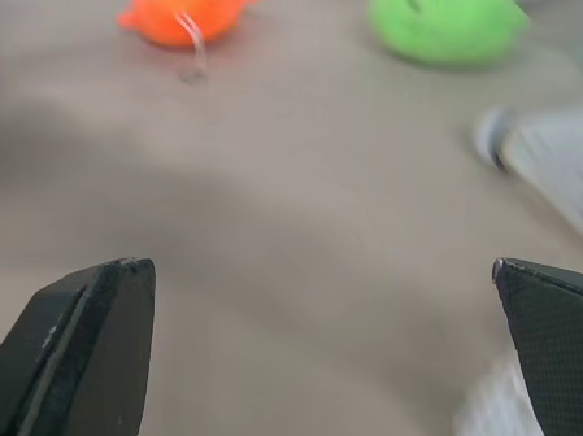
From the camera's point of view, which is nearer: point [462, 48] or point [582, 369]? Answer in a sentence. Point [582, 369] is the nearer one.
Out of point [113, 343] and point [539, 148], which one is the farther away? Answer in a sentence. It would be point [539, 148].
For the log: distance between point [505, 214] and point [40, 312]? (Unit: centimetres) Answer in a sentence. It comes to 20.9 cm.
